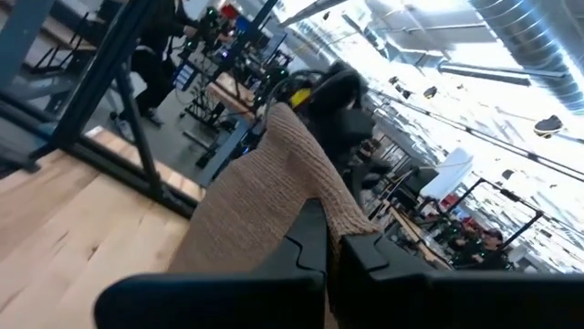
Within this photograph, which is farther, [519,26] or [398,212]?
[398,212]

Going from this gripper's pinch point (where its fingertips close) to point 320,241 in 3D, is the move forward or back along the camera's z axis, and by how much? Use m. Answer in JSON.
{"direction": "back", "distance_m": 0.039}

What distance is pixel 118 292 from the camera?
3.4cm

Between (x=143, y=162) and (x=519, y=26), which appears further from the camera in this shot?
(x=519, y=26)

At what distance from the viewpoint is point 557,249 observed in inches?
141.11

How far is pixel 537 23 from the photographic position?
2231 mm

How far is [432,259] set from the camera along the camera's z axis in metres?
3.00

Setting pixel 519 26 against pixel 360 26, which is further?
pixel 360 26

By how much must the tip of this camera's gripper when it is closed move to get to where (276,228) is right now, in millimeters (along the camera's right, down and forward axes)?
(-16, 8, 10)

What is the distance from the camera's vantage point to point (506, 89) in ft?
11.57

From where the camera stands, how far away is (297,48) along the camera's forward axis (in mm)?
4885

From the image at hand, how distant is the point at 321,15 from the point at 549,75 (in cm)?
320.2

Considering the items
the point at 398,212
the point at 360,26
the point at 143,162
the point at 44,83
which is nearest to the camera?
the point at 143,162

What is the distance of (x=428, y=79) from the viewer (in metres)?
4.58

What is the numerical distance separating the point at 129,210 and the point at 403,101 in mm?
4788

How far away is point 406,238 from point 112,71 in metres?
3.64

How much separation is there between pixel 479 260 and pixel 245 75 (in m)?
3.11

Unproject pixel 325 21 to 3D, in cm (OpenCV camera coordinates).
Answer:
(54.7, -225.7, 471.1)

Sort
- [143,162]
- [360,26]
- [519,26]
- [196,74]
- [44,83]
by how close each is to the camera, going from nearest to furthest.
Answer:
[143,162] < [44,83] < [196,74] < [519,26] < [360,26]

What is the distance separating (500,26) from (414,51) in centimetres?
227.1

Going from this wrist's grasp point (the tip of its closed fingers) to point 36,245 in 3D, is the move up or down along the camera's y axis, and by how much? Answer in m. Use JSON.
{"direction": "down", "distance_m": 0.106}

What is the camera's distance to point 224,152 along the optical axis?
7.714 feet

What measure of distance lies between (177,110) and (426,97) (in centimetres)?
367.2

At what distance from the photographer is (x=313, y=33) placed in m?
4.79

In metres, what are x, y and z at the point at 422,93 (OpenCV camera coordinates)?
(2.065, -1.087, 4.639)

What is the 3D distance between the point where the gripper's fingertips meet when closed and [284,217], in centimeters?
1.7

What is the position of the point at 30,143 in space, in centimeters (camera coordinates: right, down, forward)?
(-52.8, -4.0, 59.2)
